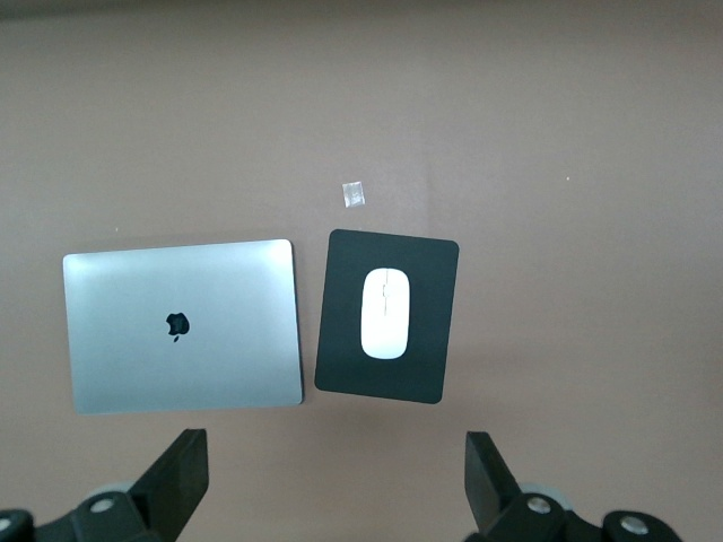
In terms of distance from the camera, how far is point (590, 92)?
0.53 meters

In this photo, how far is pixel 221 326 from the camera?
0.56 meters

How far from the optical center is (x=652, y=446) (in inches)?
21.32

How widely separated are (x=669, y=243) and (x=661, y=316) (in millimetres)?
91

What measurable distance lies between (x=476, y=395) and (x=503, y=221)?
22.1 centimetres

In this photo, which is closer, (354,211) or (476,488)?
(476,488)

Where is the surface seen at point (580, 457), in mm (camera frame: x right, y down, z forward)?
(271, 229, 547)

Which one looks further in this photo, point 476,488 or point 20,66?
point 20,66

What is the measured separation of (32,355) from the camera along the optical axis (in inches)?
23.04

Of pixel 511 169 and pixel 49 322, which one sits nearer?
pixel 511 169

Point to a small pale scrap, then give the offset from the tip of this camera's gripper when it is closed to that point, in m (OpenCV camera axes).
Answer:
(355, 193), offset (-0.002, -0.166, 0.388)

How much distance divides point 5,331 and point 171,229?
271 millimetres

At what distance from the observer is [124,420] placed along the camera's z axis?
58.0 cm

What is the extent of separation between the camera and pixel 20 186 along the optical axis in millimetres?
579

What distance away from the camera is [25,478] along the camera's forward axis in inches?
23.31

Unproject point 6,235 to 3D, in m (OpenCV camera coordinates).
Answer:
(-0.481, -0.054, 0.582)

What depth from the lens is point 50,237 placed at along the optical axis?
0.58 metres

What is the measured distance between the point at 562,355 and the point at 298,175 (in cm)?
40.0
